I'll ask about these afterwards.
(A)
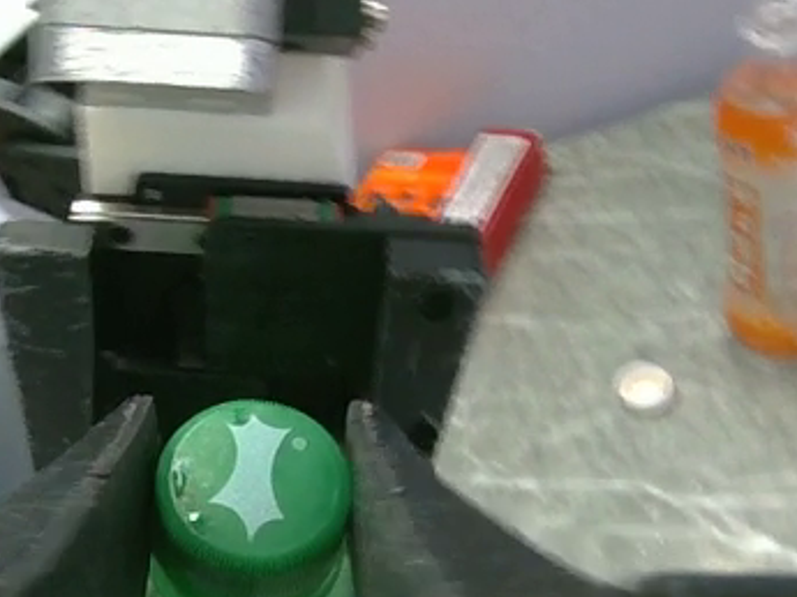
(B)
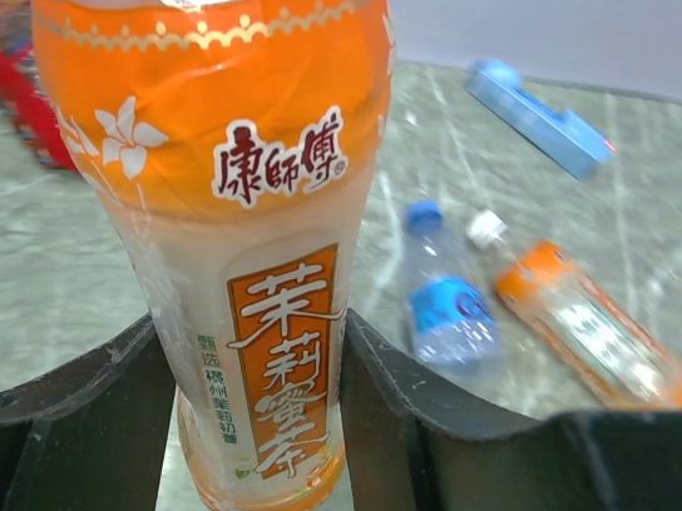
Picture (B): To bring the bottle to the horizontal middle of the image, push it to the left.
